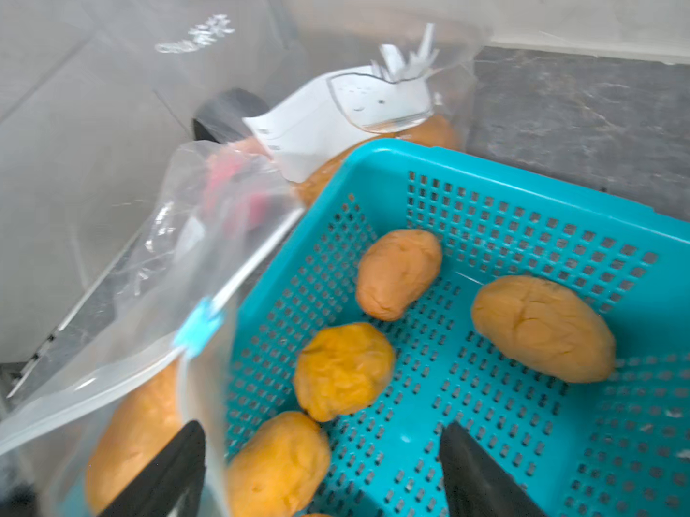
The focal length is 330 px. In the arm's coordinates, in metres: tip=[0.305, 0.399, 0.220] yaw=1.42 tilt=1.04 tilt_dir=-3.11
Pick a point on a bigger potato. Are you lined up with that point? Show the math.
Bigger potato: pixel (400, 265)
Going straight down, the gripper lands at: (402, 453)
Error right in the image ≈ 0.018 m
Error up in the image ≈ 0.127 m
Image right, in the arm's axes = (cos(yaw), sin(yaw)) = (cos(1.42), sin(1.42)) = (0.150, 0.989)
Image up, in the arm's axes = (-sin(yaw), cos(yaw)) = (-0.989, 0.150)
Move = error right · image right + error up · image up = 0.018 · (0.150, 0.989) + 0.127 · (-0.989, 0.150) = (-0.123, 0.037) m
Goal = tip + move = (0.305, 0.399) + (-0.123, 0.037) = (0.182, 0.436) m
Distance to move = √((-0.123)² + 0.037²) = 0.128 m
Lined up (within 0.02 m)? 0.128 ≥ 0.02, so no
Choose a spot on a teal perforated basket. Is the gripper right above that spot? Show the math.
Teal perforated basket: pixel (638, 456)
Going straight down, the gripper lands at: (402, 453)
Error right in the image ≈ 0.135 m
Error up in the image ≈ -0.003 m
Image right, in the arm's axes = (cos(yaw), sin(yaw)) = (cos(1.42), sin(1.42)) = (0.150, 0.989)
Image up, in the arm's axes = (-sin(yaw), cos(yaw)) = (-0.989, 0.150)
Move = error right · image right + error up · image up = 0.135 · (0.150, 0.989) + (-0.003) · (-0.989, 0.150) = (0.023, 0.133) m
Goal = tip + move = (0.305, 0.399) + (0.023, 0.133) = (0.328, 0.532) m
Distance to move = √(0.023² + 0.133²) = 0.135 m
Lined up (within 0.02 m)? 0.135 ≥ 0.02, so no
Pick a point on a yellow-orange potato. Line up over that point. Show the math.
Yellow-orange potato: pixel (532, 315)
Going straight down, the gripper lands at: (402, 453)
Error right in the image ≈ 0.104 m
Error up in the image ≈ 0.075 m
Image right, in the arm's axes = (cos(yaw), sin(yaw)) = (cos(1.42), sin(1.42)) = (0.150, 0.989)
Image up, in the arm's axes = (-sin(yaw), cos(yaw)) = (-0.989, 0.150)
Move = error right · image right + error up · image up = 0.104 · (0.150, 0.989) + 0.075 · (-0.989, 0.150) = (-0.059, 0.114) m
Goal = tip + move = (0.305, 0.399) + (-0.059, 0.114) = (0.246, 0.513) m
Distance to move = √((-0.059)² + 0.114²) = 0.128 m
Already lined up (within 0.02 m)? 0.128 ≥ 0.02, so no
